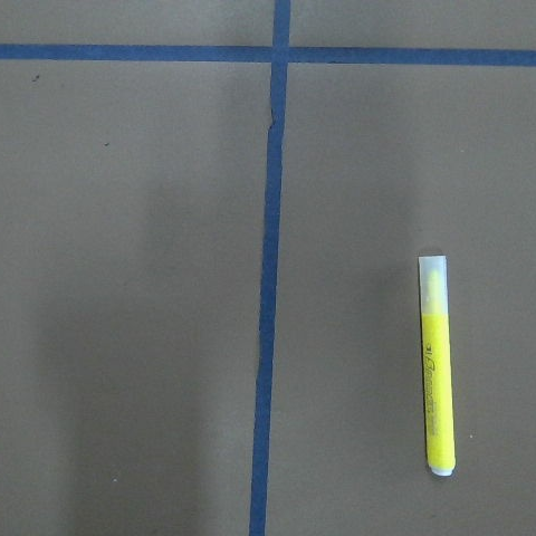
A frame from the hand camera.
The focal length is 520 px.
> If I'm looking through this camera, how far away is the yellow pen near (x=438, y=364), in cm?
31.6 centimetres
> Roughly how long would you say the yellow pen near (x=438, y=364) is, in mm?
135 millimetres
